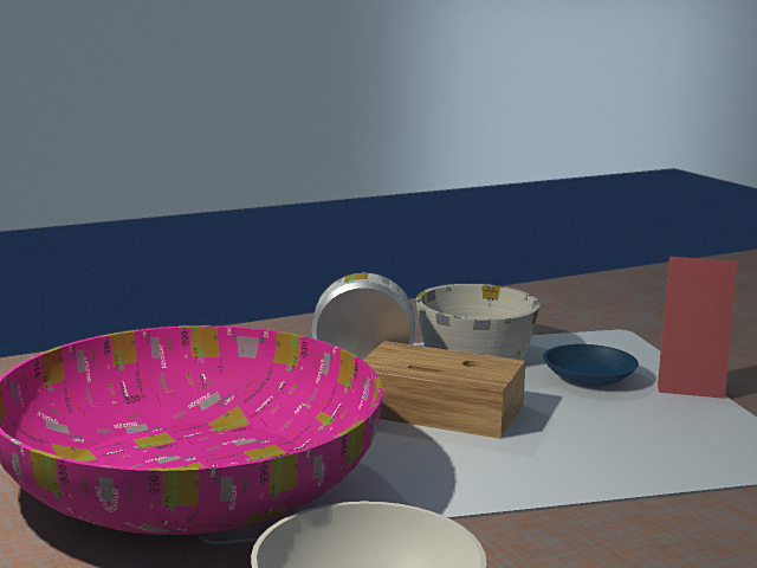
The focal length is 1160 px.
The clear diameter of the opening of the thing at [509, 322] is 10 cm.
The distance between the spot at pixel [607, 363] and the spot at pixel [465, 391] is 19 cm.
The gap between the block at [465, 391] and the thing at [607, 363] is 5 cm.
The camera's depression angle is 16 deg.
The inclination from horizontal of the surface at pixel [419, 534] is 58 deg.
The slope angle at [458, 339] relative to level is 78 deg.
